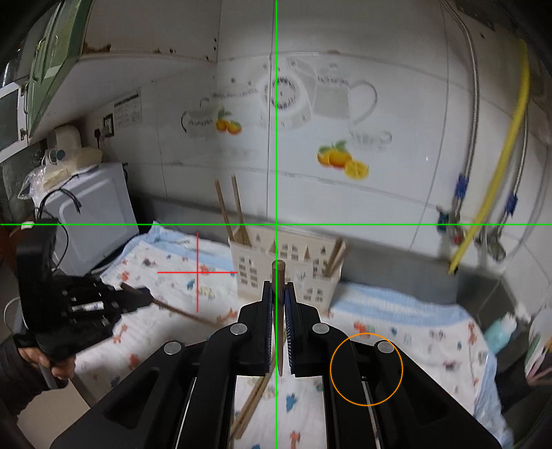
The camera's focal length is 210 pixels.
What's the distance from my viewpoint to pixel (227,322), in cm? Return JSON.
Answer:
{"value_cm": 37}
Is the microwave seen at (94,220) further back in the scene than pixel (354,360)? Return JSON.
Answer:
{"value": true}
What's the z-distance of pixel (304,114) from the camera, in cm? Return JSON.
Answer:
{"value_cm": 34}
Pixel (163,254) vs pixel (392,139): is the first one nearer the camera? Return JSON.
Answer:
{"value": false}
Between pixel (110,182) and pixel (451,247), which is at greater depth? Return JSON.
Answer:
{"value": "pixel (110,182)"}
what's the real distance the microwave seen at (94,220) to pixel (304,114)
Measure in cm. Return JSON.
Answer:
{"value_cm": 59}
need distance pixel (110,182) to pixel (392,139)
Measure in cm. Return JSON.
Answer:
{"value_cm": 68}
